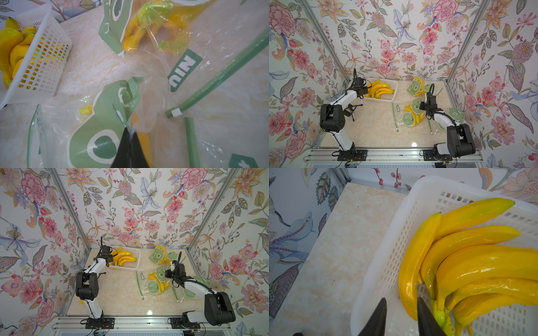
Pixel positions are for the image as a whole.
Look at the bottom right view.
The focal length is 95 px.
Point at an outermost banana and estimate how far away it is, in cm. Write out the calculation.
Pixel: (415, 262)
Edge pixels: (405, 309), (426, 219)
Size in pixels = √((426 - 405)² + (309 - 219)²) = 92 px
True size ≈ 15.8 cm
Distance from the camera = focal length × true size / size in pixels = 95 × 15.8 / 92 = 16.3 cm
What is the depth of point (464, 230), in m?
0.171
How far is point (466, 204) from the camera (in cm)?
17.5
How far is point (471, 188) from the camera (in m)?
0.160
